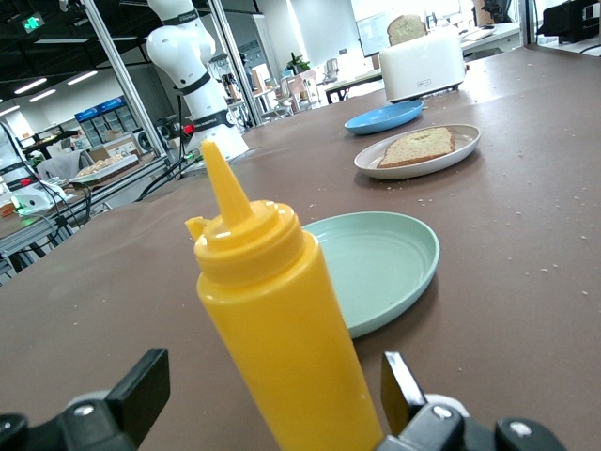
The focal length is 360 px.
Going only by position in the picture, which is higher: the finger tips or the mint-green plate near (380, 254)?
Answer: the mint-green plate near (380, 254)
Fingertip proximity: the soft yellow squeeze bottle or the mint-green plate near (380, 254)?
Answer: soft yellow squeeze bottle
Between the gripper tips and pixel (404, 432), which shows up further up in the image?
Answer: the gripper tips
